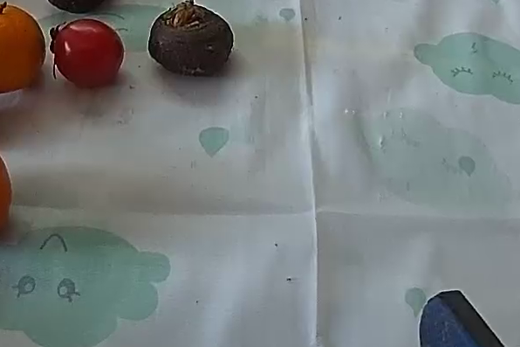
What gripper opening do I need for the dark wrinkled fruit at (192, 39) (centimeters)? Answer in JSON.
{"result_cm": 3.4}
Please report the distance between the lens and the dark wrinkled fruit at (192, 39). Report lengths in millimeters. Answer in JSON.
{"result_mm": 211}
